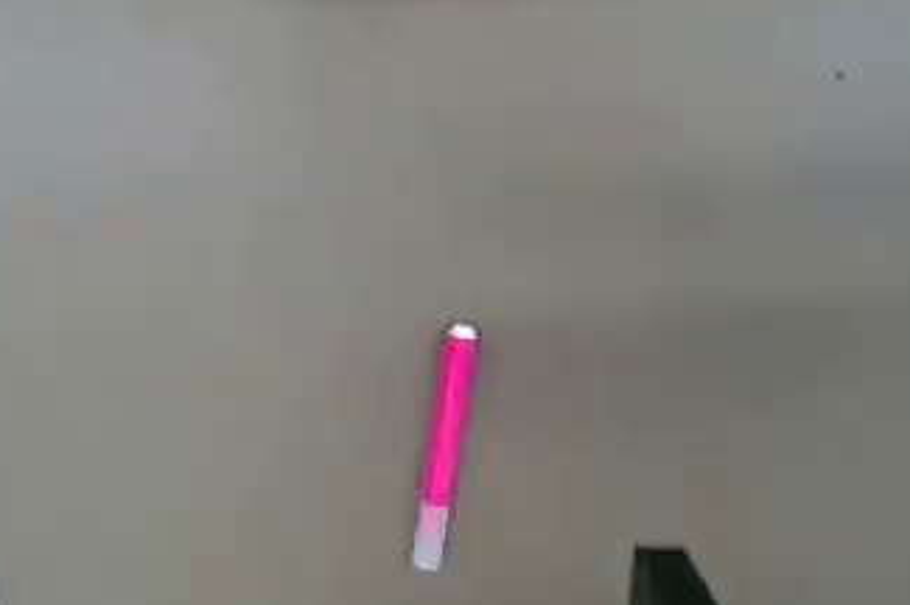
Compared with the fingertips, the pink marker sits off to the side by 3.9 cm to the right.
In the pointing direction, the distance still to close between the jaws and the pink marker is 40.8 cm.
